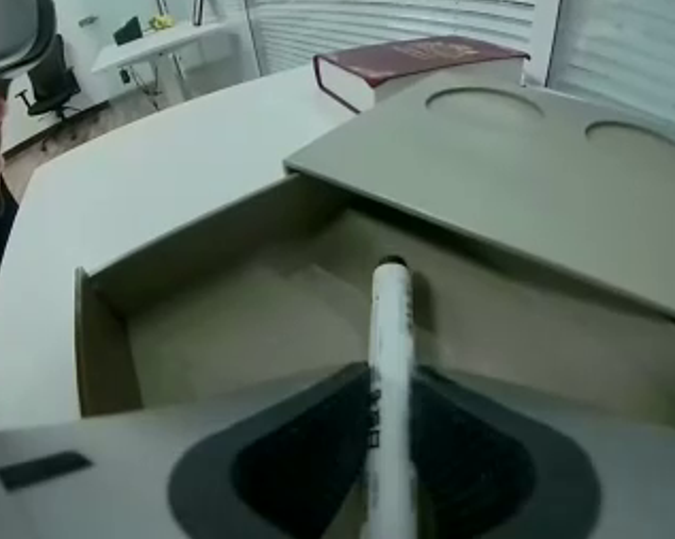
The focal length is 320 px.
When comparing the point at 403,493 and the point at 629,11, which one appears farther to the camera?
the point at 629,11

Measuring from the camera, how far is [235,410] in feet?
0.273

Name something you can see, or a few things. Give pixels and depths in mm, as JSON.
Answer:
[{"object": "white marker pen", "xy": [384, 395], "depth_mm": 114}, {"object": "open grey box", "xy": [211, 309], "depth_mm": 159}]

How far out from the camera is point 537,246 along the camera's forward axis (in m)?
0.097

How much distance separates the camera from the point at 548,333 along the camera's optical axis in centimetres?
11.9

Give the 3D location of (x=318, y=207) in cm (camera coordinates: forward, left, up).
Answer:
(17.9, 1.1, 3.4)

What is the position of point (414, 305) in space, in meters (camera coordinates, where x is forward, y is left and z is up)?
(0.143, -0.034, -0.017)

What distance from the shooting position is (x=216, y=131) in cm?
31.9

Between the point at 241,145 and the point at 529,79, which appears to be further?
the point at 529,79

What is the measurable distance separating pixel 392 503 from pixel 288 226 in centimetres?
13.5

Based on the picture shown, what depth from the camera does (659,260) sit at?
0.262 feet

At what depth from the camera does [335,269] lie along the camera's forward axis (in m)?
0.164

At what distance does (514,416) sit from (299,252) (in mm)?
131

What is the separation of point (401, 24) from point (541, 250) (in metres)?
0.555

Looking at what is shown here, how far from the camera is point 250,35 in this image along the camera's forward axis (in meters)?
0.982

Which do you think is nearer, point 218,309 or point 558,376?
point 558,376

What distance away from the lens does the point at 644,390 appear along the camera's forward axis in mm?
91

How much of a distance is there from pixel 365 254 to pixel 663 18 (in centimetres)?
38.5
